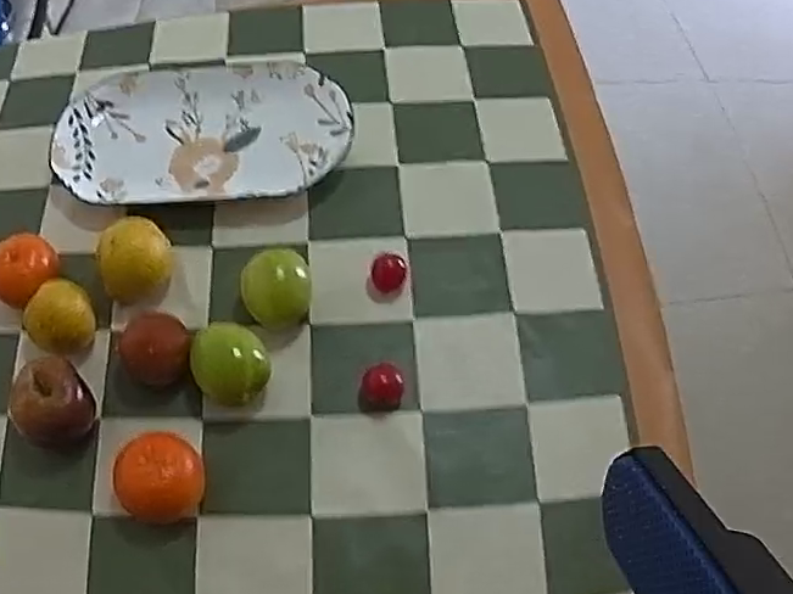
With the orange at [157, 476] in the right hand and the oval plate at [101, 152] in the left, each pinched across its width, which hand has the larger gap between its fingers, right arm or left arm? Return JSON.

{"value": "left arm"}

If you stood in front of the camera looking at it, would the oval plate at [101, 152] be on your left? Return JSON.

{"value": "no"}

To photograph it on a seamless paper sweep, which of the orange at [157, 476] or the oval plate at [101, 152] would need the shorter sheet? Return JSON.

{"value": "the orange"}

